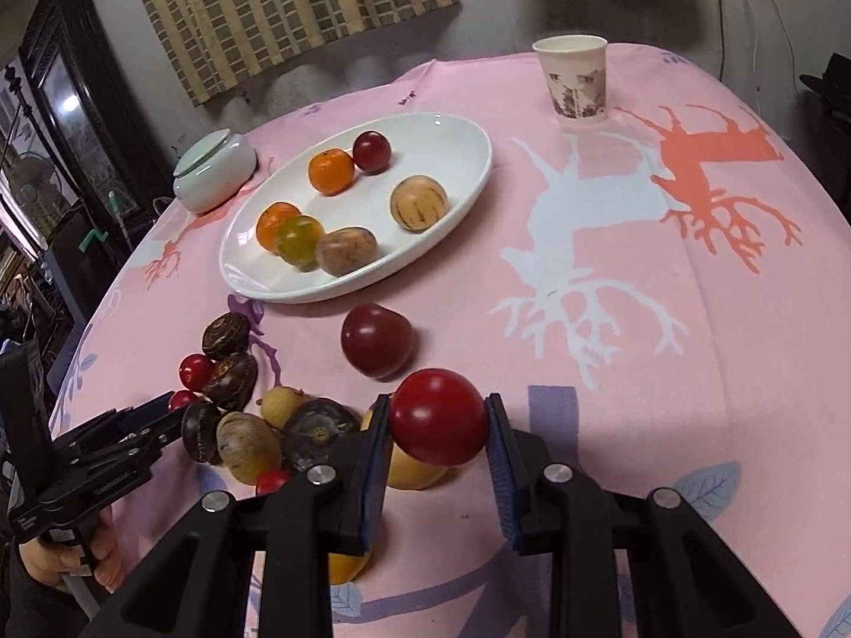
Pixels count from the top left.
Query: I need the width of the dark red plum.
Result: About 4.1 centimeters
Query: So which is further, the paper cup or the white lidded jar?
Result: The white lidded jar
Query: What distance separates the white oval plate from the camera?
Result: About 31.7 centimeters
